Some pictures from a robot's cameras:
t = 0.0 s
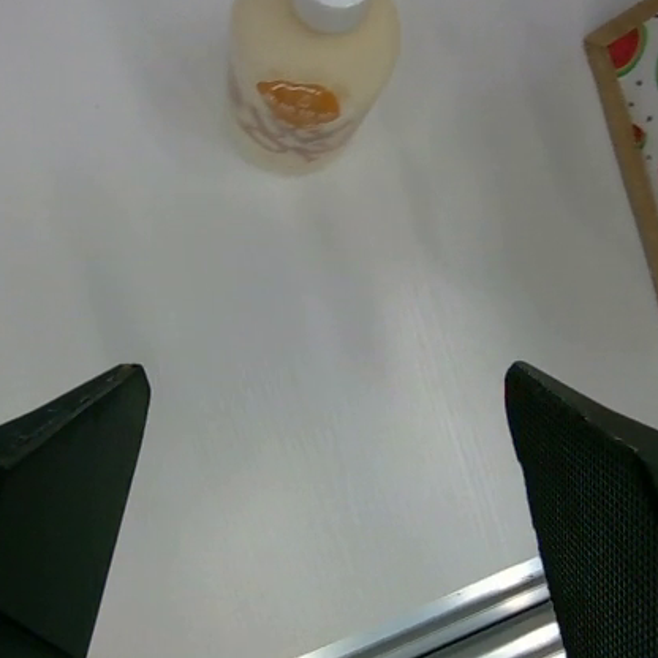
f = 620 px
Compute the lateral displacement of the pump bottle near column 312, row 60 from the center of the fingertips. left 0.004m
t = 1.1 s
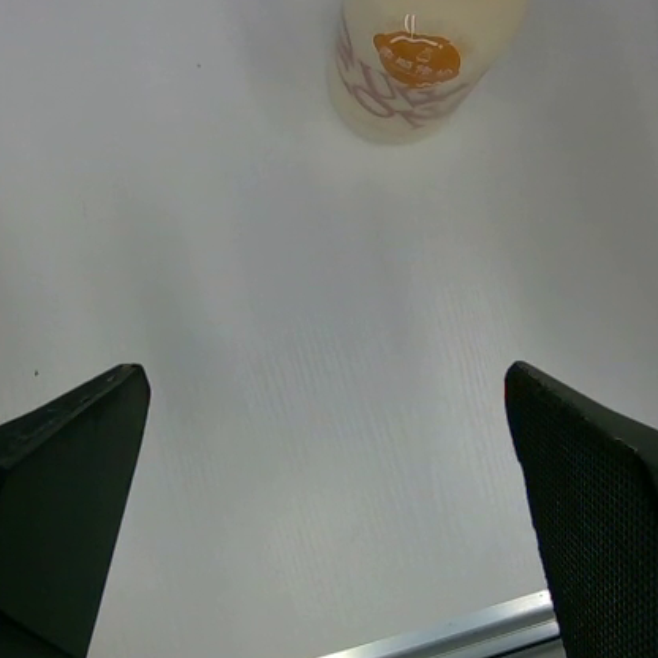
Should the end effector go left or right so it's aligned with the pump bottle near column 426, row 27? right
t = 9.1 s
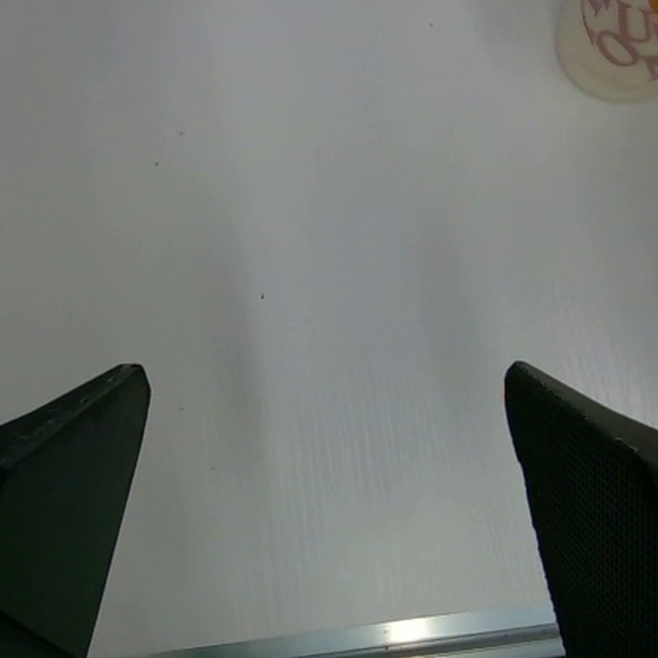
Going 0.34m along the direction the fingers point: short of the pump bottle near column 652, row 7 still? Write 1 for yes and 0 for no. 0
